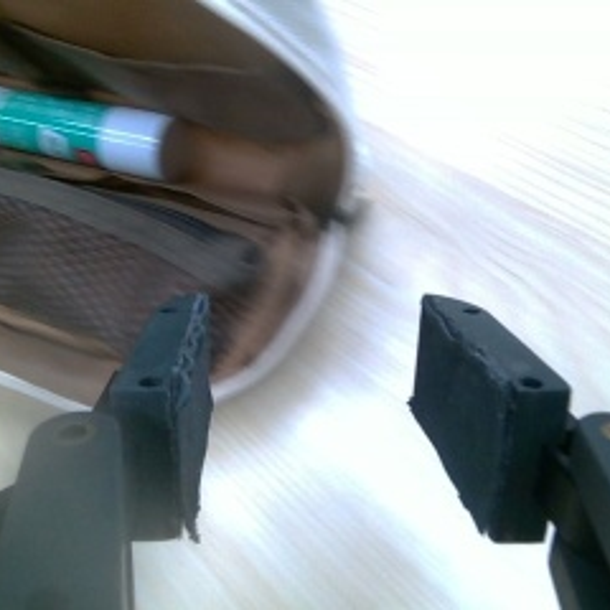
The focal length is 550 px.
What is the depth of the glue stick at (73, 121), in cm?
20.7
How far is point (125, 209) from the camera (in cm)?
16.3
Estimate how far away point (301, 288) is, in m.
0.161
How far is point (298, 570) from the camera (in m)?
0.149
